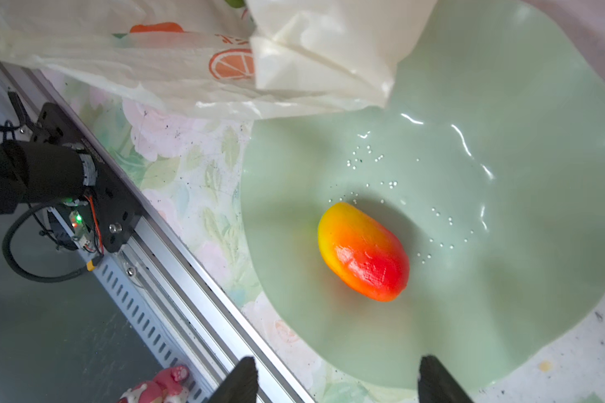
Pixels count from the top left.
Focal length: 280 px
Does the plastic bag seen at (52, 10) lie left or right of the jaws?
Relative to the gripper, the plastic bag seen at (52, 10) is on the left.

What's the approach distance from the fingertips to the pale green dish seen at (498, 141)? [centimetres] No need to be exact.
For the fingertips to be even with the pale green dish seen at (498, 141), the arm must advance 12cm.

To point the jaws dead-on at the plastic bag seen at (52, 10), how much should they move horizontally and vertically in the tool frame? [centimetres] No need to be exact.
To line the gripper up with the plastic bag seen at (52, 10) in its own frame, it should move 18cm left and 12cm up.

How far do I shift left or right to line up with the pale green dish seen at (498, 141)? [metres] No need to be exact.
Lining my fingers up with the pale green dish seen at (498, 141) takes a sideways move of 0.11m right.

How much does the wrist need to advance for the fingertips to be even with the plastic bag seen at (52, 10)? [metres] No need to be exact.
The remaining forward travel before the fingers are even with the plastic bag seen at (52, 10) is 0.15m.

